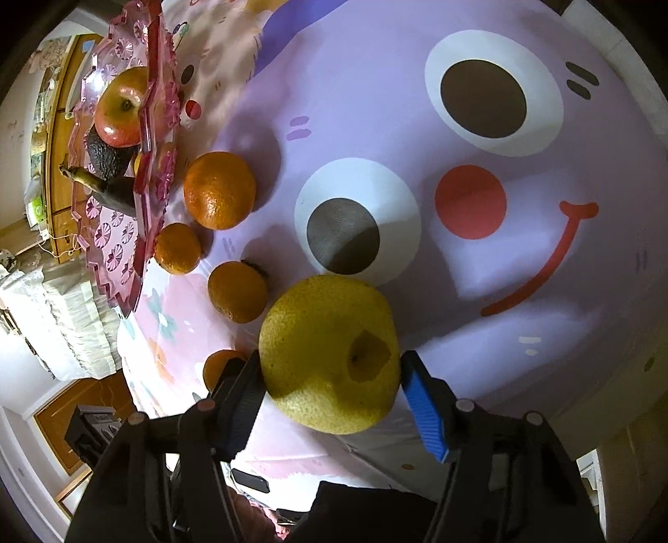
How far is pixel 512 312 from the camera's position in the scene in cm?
10.6

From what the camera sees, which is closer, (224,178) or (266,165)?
(224,178)

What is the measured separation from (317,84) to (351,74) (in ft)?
0.061

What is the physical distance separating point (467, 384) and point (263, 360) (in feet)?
0.384

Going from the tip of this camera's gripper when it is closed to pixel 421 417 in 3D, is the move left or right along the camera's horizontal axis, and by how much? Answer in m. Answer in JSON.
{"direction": "right", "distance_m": 0.032}

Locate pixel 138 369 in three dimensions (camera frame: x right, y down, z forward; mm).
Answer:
(-915, 381, 883)

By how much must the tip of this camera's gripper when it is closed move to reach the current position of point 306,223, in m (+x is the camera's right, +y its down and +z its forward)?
(-0.017, -0.071, 0.006)

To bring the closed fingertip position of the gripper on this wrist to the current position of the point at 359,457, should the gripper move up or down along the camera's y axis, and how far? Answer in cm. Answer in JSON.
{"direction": "down", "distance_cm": 12.9}

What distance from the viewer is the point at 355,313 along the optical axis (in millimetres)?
98

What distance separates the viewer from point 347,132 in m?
0.106

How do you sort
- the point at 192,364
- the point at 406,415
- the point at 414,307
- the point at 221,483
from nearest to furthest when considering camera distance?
1. the point at 221,483
2. the point at 414,307
3. the point at 406,415
4. the point at 192,364

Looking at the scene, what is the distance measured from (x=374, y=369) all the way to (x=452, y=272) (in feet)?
0.193

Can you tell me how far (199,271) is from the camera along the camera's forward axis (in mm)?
193

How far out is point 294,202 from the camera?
13.2cm

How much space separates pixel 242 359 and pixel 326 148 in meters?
0.172

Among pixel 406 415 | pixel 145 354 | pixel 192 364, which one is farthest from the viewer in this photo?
pixel 145 354

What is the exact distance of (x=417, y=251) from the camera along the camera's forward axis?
0.381ft

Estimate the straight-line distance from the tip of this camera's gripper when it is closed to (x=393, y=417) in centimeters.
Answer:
8.1

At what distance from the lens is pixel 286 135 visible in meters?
0.118

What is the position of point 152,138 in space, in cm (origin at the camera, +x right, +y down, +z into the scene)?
(-7.6, -6.2, 7.2)

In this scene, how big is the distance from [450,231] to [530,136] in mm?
62

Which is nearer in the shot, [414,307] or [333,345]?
[333,345]

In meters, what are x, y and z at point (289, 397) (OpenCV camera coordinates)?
(-0.019, 0.044, 0.095)

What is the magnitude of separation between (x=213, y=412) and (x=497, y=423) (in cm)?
9.5

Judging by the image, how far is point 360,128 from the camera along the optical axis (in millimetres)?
102

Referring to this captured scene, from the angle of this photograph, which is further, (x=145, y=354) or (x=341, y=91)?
(x=145, y=354)

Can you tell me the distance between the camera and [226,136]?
13.2 centimetres
